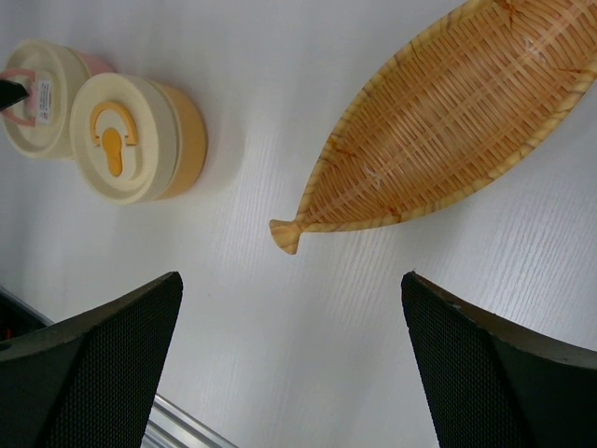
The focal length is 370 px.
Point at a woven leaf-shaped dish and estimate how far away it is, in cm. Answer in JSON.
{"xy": [481, 86], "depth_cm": 25.0}
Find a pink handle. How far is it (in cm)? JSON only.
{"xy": [11, 116], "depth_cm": 36.9}
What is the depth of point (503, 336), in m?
0.084
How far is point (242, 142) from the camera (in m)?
0.345
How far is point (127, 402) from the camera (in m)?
0.101
